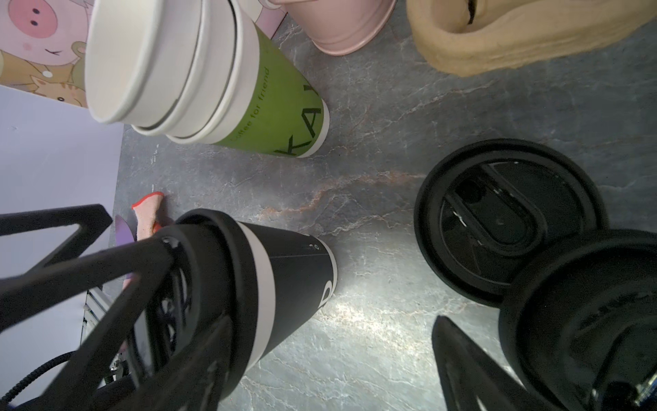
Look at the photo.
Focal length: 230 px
1. What translation, sideways and vertical only, points the jaws at the pink cup seen at [340, 24]? (in centimeters)
Shift 1cm right and 12cm up.
2. Quick check: fingertips to the pink cup seen at [340, 24], along the approach axis, how far? (in centimeters)
15cm along the approach axis.
